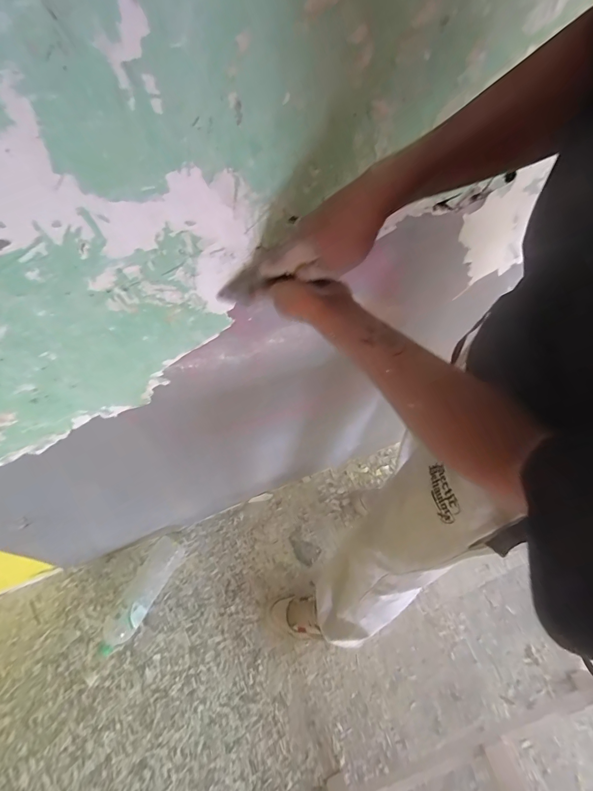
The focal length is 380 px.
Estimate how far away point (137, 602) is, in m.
1.026
